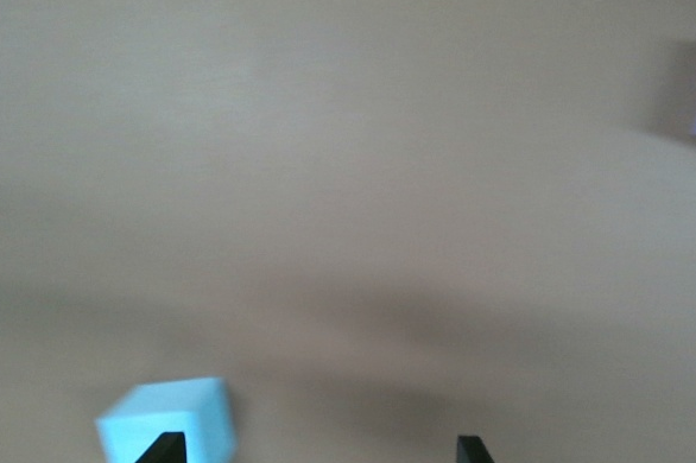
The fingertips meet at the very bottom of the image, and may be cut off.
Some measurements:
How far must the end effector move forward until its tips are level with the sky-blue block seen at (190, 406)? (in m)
0.137 meters ahead.

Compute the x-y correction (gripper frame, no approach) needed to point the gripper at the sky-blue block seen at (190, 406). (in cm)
Move the gripper 9.8 centimeters left and 4.2 centimeters down.

